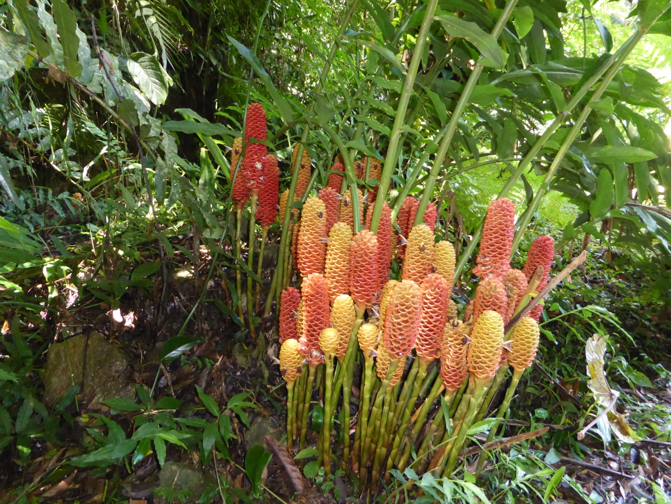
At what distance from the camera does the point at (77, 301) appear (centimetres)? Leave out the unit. 157.9
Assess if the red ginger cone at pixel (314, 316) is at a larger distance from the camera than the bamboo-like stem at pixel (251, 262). Nope.
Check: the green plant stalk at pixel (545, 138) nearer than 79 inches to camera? Yep.
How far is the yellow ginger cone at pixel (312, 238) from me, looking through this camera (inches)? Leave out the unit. 44.3
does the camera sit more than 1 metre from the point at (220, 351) Yep.
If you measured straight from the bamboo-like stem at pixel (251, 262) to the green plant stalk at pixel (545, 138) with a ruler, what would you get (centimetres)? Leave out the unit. 91.0
